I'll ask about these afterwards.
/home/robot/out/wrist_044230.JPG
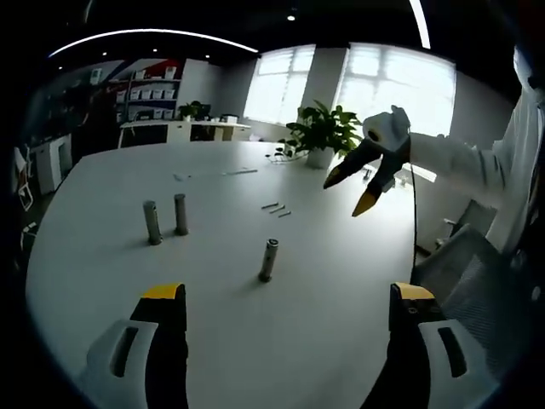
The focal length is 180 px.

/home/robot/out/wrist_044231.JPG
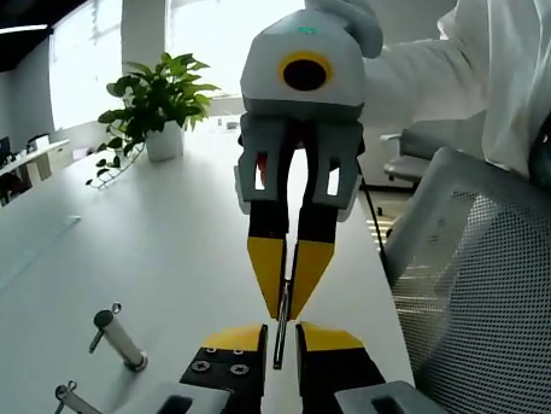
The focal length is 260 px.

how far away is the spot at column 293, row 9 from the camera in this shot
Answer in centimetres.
188.0
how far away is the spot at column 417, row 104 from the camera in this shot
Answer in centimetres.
22.4
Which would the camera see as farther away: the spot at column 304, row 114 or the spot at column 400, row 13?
spot at column 400, row 13
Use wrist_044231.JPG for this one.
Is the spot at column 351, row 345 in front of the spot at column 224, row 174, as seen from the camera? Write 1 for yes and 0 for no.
1
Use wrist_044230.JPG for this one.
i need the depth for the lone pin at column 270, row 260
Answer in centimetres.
20.8
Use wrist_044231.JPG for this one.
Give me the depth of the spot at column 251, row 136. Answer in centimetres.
16.0
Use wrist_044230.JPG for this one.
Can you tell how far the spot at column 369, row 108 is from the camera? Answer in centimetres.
210.1
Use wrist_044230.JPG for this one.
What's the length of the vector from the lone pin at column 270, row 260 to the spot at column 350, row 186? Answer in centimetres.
65.4
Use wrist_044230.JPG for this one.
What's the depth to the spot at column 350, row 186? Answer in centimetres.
76.1
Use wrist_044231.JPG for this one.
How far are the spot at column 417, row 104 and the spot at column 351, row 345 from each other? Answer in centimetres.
24.6
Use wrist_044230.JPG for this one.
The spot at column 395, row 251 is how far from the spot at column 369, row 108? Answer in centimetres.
250.9
